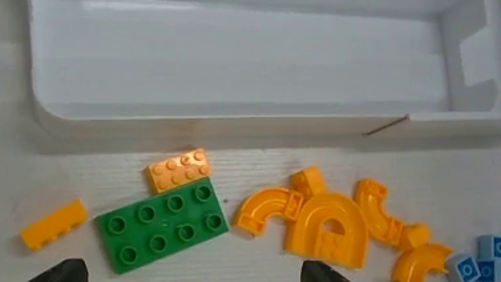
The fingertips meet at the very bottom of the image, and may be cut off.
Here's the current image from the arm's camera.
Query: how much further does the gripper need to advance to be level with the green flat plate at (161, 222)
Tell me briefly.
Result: Roughly 8 cm.
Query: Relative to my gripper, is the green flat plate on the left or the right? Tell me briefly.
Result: The green flat plate? left.
